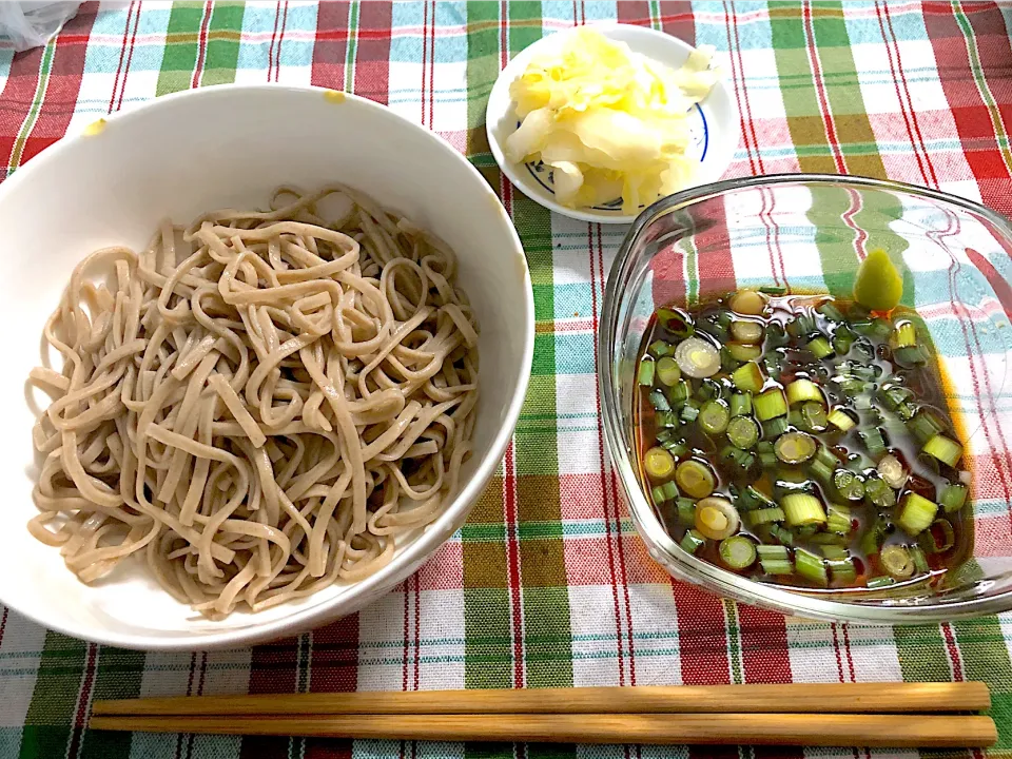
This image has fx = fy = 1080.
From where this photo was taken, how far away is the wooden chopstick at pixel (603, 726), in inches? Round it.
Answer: 11
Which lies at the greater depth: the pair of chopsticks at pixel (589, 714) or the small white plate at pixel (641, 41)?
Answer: small white plate
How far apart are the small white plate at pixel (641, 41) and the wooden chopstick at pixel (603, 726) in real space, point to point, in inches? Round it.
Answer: 9
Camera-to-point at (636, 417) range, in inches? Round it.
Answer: 12
